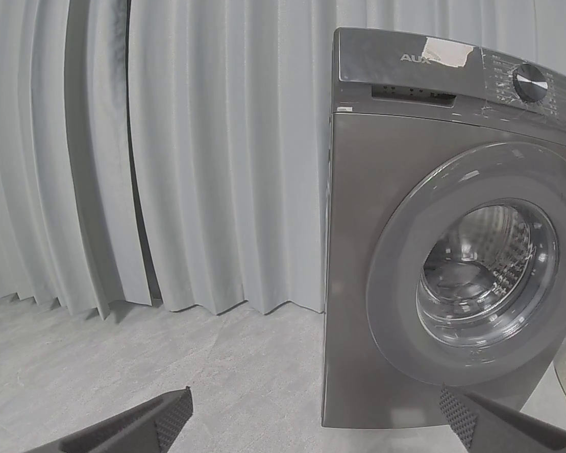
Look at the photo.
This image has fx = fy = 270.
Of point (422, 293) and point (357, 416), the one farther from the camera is point (357, 416).
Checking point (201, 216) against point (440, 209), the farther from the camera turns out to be point (201, 216).
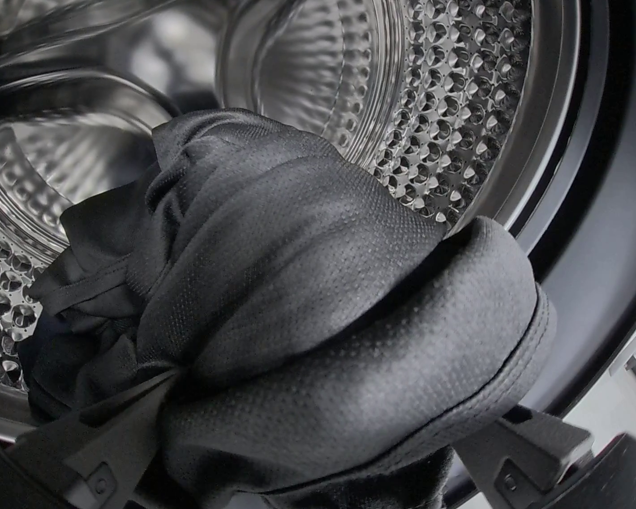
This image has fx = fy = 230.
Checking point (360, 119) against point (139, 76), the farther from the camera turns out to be point (360, 119).
